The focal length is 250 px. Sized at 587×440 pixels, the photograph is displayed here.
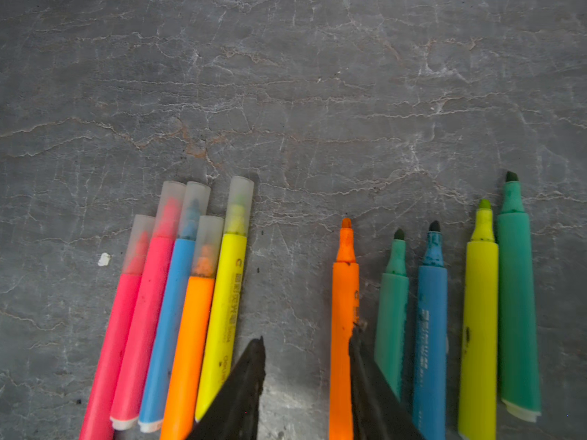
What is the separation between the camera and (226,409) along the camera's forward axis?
0.07m

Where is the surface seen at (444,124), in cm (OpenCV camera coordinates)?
(10.4, -6.2, 16.5)

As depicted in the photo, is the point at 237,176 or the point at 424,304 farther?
the point at 237,176

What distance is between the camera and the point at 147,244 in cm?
16.3

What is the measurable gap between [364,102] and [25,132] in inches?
10.60

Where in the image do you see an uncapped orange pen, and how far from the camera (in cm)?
[344,290], 13.9 cm

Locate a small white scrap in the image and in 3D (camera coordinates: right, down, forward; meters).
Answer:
(104,259), at (-0.129, 0.025, 0.177)

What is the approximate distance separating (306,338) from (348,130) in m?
0.13

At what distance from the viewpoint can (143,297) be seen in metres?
0.15

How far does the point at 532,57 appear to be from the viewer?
16.7 cm

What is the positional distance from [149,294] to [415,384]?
0.16 meters

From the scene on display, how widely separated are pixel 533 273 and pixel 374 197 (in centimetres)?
9.9

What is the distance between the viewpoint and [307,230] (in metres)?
0.16

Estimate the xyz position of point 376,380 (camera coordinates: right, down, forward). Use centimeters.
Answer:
(2.4, 4.3, 7.2)

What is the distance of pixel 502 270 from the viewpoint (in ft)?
0.44

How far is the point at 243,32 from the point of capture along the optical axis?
0.20 meters

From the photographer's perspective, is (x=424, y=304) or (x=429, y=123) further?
(x=429, y=123)

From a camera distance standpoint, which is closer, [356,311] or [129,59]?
[356,311]

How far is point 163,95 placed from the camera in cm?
19.9
